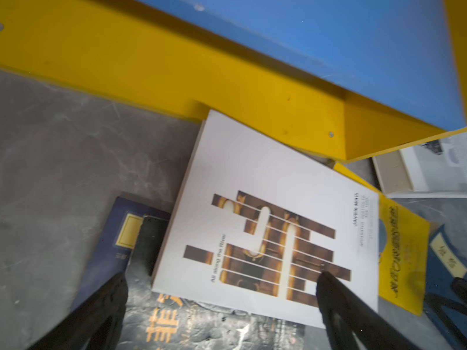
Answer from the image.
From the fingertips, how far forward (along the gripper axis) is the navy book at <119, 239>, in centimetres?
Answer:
about 8.9 centimetres
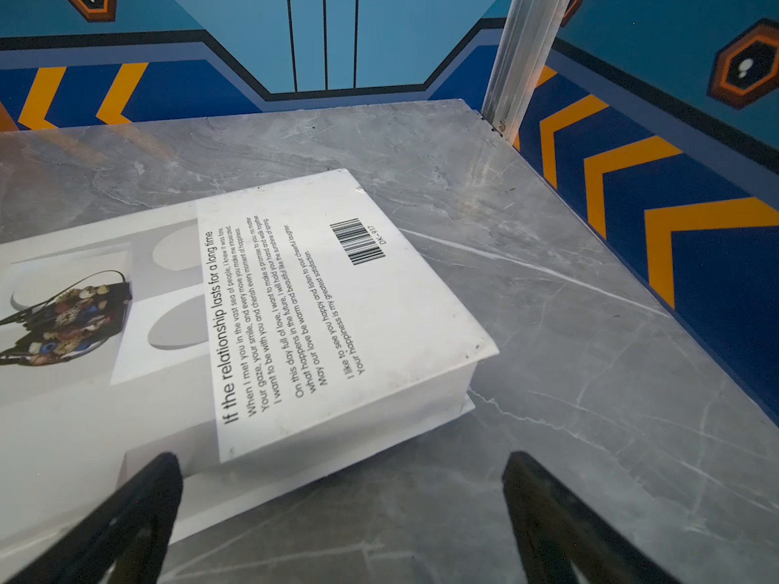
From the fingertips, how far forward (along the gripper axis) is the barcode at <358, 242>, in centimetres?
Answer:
about 11.3 centimetres
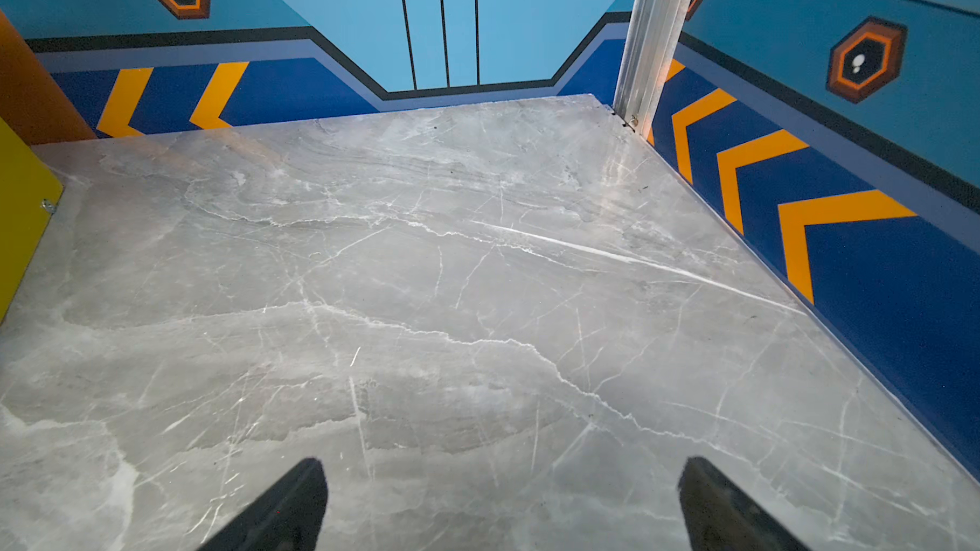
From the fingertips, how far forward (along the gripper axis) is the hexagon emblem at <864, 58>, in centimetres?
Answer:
about 20.8 centimetres
